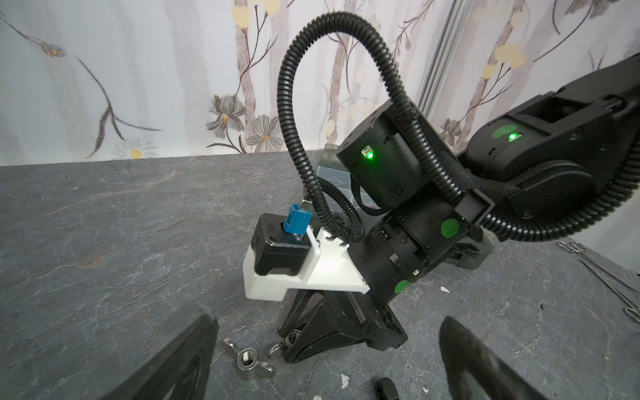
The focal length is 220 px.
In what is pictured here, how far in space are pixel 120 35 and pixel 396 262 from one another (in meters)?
0.560

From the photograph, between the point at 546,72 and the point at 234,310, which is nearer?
the point at 234,310

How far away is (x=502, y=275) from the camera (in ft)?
1.183

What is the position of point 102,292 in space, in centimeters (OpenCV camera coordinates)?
(-23.0, 9.2, 23.0)

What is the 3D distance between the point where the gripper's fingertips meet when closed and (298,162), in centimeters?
7.9

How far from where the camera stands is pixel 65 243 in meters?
0.266

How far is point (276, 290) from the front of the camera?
13.8 cm

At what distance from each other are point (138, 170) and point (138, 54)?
200 millimetres

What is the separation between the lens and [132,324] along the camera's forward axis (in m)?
0.212

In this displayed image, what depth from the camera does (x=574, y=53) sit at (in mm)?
523

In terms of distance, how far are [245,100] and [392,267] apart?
0.515 m

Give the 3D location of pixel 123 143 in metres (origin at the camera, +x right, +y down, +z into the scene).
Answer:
(-0.409, -0.102, 0.452)

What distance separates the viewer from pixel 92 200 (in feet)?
1.077

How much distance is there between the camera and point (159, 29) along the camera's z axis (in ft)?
1.350

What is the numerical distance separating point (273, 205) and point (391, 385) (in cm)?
29.0

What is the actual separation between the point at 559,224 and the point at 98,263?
16.34 inches

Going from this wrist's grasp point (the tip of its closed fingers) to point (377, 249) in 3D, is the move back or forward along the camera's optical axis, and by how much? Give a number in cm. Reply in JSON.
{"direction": "forward", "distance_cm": 8.1}

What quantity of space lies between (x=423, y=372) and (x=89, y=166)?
582 millimetres

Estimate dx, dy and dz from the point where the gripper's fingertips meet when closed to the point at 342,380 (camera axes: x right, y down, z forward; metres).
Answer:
(0.015, 0.108, 0.111)

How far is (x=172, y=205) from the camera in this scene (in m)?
0.352

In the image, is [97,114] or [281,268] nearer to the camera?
[281,268]

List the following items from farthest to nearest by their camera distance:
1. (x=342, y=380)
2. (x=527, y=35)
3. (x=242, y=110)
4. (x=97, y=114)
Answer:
(x=527, y=35)
(x=242, y=110)
(x=97, y=114)
(x=342, y=380)

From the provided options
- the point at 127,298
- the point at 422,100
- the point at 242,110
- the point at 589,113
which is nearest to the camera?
the point at 589,113

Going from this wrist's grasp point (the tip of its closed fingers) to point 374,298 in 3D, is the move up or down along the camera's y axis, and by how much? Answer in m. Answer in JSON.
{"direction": "down", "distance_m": 0.023}

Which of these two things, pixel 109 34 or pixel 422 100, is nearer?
pixel 109 34

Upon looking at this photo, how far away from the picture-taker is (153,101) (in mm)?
450

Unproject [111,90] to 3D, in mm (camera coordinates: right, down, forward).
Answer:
(-396, -185, 413)
